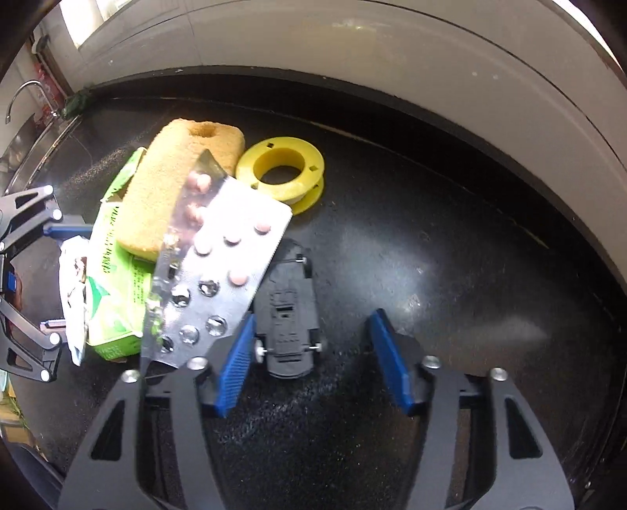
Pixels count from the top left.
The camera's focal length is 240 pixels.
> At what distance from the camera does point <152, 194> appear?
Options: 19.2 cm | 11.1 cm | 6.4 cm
11.1 cm
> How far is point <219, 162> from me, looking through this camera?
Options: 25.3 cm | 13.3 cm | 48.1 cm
13.3 cm
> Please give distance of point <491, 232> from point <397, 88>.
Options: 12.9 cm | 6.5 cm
12.9 cm
